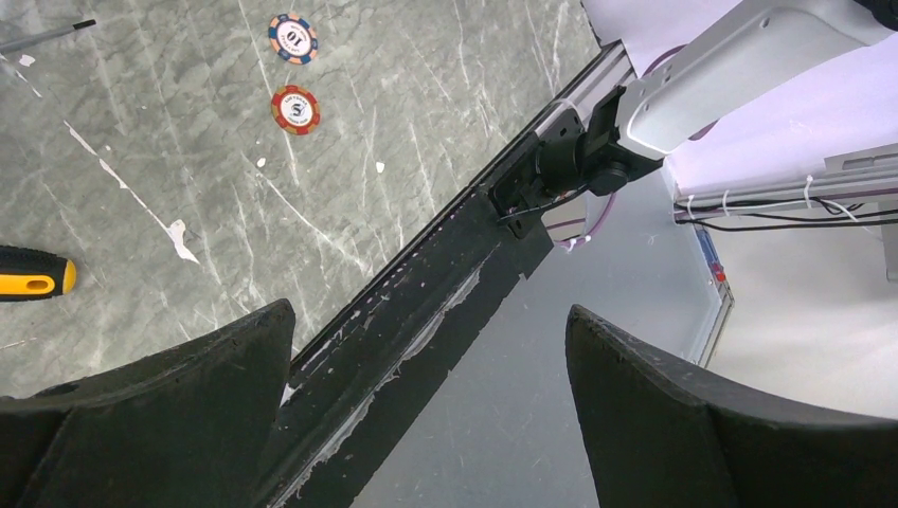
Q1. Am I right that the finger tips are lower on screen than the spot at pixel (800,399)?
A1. No.

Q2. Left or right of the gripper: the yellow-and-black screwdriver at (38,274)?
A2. Left.

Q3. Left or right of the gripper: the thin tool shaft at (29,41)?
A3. Left.

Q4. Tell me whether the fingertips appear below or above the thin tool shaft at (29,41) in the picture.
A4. Below.

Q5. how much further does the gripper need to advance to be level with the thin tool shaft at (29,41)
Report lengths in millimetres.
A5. Around 189 mm.

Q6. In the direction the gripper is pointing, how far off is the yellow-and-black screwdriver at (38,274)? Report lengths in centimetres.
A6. Around 6.7 cm.

